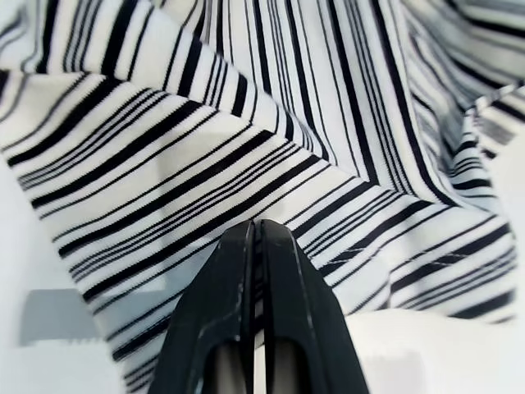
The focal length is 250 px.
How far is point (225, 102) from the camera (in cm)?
10.7
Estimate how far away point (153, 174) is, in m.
0.102
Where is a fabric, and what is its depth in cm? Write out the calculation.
Pixel: (162, 123)
Endpoints: (27, 196), (495, 196)
Apparent size = 495 - 27 = 468 px
True size ≈ 19.2 cm
Distance = focal length × true size / apparent size = 250 × 19.2 / 468 = 10.3 cm
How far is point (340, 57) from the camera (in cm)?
12.2
